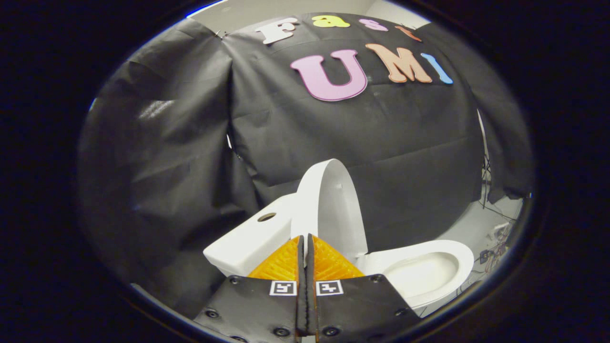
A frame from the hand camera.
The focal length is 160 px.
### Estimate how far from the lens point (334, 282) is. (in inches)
Point (334, 282) sits about 2.6 inches away.

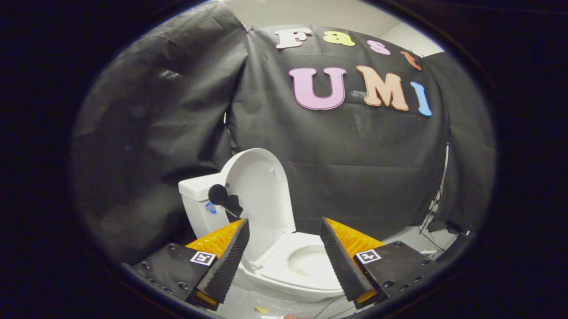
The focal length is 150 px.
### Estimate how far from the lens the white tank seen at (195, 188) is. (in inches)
The white tank seen at (195, 188) sits about 10.7 inches away.

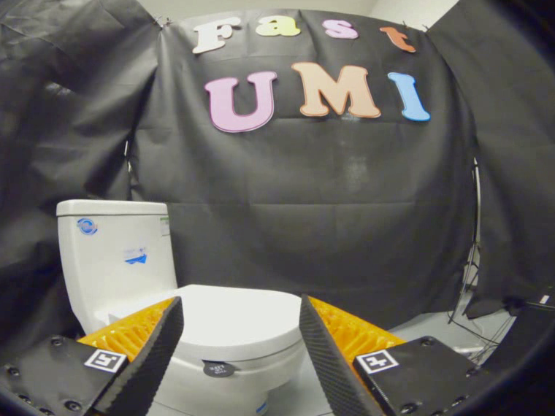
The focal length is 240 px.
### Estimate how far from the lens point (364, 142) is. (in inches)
Point (364, 142) sits about 33.5 inches away.

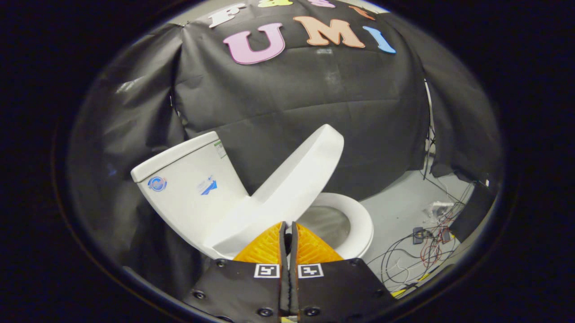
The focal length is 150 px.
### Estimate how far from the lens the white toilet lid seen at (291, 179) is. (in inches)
The white toilet lid seen at (291, 179) sits about 6.0 inches away.

